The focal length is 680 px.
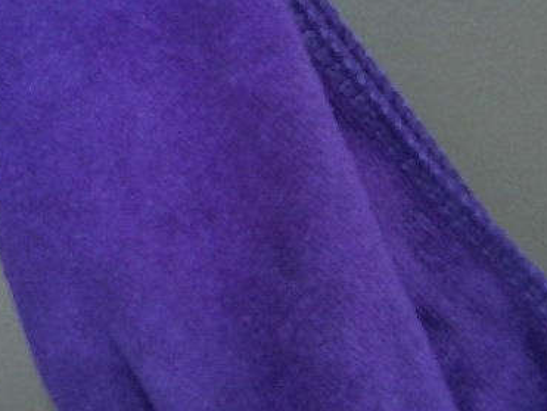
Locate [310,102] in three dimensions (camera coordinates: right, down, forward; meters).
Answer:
(0.007, -0.020, 0.132)

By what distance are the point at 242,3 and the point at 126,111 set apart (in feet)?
0.10

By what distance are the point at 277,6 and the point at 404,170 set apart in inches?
1.64

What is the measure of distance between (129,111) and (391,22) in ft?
0.19

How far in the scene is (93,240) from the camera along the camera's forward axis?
135mm

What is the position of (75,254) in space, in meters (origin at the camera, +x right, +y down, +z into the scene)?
(-0.039, 0.010, 0.136)

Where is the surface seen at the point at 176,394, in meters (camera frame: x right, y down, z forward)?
(-0.019, 0.037, 0.136)

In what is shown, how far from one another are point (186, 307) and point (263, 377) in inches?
0.81

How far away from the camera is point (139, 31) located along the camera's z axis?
0.14m

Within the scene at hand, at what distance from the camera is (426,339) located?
0.14 metres

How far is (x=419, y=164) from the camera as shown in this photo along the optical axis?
0.457 ft

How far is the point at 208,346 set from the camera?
0.14 meters

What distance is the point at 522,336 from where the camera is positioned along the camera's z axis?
14.4 cm

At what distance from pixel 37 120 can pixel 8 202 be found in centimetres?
1.8

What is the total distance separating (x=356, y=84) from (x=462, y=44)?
0.03m

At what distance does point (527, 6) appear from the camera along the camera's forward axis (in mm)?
146

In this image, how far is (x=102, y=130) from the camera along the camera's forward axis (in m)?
0.14

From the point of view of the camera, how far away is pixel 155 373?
0.446 ft
